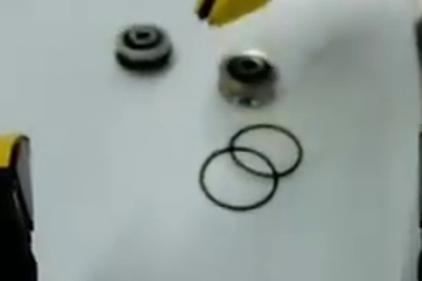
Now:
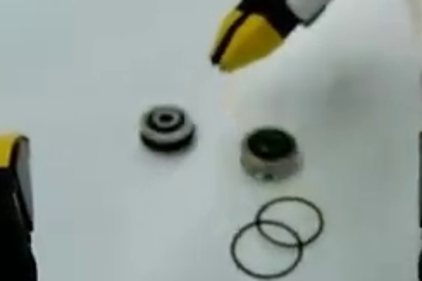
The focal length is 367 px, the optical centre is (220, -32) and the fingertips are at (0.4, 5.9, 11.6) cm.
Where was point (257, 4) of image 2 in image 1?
out of view
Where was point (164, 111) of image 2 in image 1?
[141, 29]
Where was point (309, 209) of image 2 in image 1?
[287, 139]
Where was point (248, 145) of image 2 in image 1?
[227, 68]
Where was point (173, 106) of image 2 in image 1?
[151, 25]
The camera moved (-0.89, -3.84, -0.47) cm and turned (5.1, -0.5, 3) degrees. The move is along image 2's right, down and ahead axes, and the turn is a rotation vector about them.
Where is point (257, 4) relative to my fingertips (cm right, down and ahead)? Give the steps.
Match in image 1: out of view, so can't triangulate
Depth by eye ≈ 30.1 cm
Right of the camera = (x - centre x) * depth / focal length = (257 - 220) * 30.1 / 367 = 3.0 cm
Down from the camera = (y - centre y) * depth / focal length = (4 - (-32)) * 30.1 / 367 = 3.0 cm
Offset = (right, down, depth) - fingertips = (3.0, 3.0, 30.1) - (0.4, 5.9, 11.6) = (2.6, -2.9, 18.5) cm
Would closing now pinch that exact spot? no
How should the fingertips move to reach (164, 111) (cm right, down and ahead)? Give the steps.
Match in image 1: (141, 29)
Lens distortion: too large to triangulate
Depth by eye ≈ 27.2 cm
Right of the camera ≈ -4.4 cm
Down from the camera ≈ 11.3 cm
Offset = (right, down, depth) - fingertips = (-4.4, 11.3, 27.2) - (0.4, 5.9, 11.6) = (-4.8, 5.4, 15.6) cm
Would closing now pinch that exact spot? no
